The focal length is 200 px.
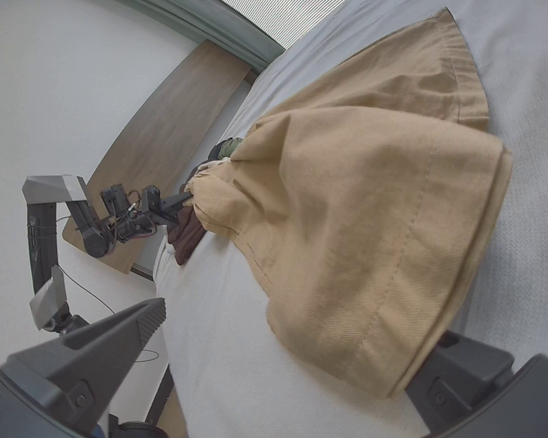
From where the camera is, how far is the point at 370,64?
214mm

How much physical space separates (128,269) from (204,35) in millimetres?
1488

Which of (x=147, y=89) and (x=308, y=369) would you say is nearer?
(x=308, y=369)

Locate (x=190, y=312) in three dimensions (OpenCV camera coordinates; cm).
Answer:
(-15.0, 17.4, 33.4)

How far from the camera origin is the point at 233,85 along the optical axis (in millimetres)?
1108

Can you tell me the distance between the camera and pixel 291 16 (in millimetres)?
851

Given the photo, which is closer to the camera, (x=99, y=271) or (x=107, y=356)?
(x=107, y=356)

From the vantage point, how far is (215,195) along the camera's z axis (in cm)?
32.6

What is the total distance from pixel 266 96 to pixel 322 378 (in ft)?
2.546

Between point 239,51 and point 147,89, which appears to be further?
point 239,51

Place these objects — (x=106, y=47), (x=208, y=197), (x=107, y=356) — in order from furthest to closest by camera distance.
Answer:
(x=106, y=47)
(x=208, y=197)
(x=107, y=356)

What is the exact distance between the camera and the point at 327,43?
0.420 m

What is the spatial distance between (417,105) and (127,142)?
45.46 inches

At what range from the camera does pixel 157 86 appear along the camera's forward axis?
0.918m

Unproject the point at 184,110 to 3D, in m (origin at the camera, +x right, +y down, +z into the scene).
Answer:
(-0.504, -0.604, 0.970)

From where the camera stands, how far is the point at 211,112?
3.439 feet

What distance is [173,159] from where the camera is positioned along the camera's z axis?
3.111 feet

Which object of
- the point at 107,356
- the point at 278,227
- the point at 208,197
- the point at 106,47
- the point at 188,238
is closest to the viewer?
the point at 107,356

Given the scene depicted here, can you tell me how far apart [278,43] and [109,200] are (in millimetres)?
1386

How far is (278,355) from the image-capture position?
0.156 meters

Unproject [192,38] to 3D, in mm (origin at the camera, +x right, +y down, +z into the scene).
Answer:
(-548, -1237, 991)

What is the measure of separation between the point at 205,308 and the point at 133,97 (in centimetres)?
120.0

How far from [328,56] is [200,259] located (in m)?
0.548
